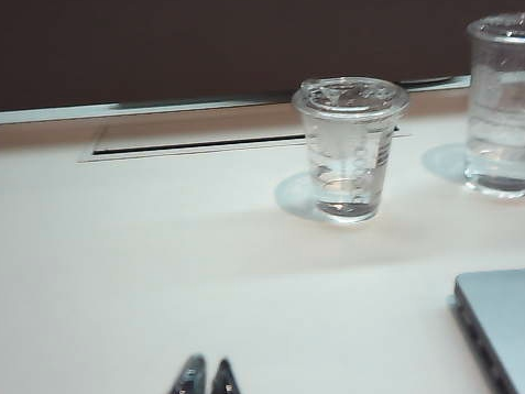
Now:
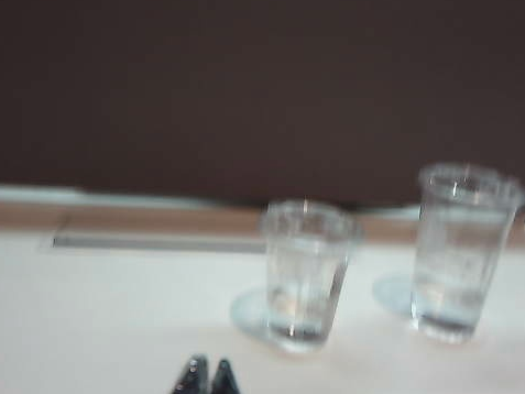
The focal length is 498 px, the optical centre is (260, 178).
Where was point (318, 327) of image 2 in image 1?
[367, 200]
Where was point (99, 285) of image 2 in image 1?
[144, 187]
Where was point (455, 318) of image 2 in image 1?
[514, 175]
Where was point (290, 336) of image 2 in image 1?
[337, 211]
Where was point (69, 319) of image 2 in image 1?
[120, 220]
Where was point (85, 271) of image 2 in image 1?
[129, 175]
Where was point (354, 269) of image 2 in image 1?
[402, 142]
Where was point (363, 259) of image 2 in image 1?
[411, 132]
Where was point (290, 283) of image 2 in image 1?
[333, 160]
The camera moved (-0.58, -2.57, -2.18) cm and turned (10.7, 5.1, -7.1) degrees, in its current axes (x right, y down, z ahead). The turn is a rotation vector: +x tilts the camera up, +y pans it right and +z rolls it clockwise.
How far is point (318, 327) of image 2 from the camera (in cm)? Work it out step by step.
Match in image 1: (367, 200)
Lens distortion: small
Corrected for the turn = (367, 200) rotated by (-10.7, -5.1, 7.1) degrees = (314, 305)
Disparity in y = 305 - 327 = -22 px
Pixels from centre = 305 - 178 = 127 px
Depth = (focal length * move down - pixels from centre * move ahead) / disparity = (498 * (-2.57) - 127 * (-2.18)) / (-22) = (-1279.86 - (-276.86)) / (-22) = -1003 / (-22) = 45.6 cm
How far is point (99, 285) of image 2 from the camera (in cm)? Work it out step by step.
Match in image 1: (144, 187)
Lens distortion: small
Corrected for the turn = (144, 187) rotated by (-10.7, -5.1, 7.1) degrees = (87, 265)
Disparity in y = 265 - 285 = -20 px
Pixels from centre = 265 - 178 = 87 px
Depth = (focal length * move down - pixels from centre * move ahead) / disparity = (498 * (-2.57) - 87 * (-2.18)) / (-20) = (-1279.86 - (-189.66)) / (-20) = -1090.2 / (-20) = 54.5 cm
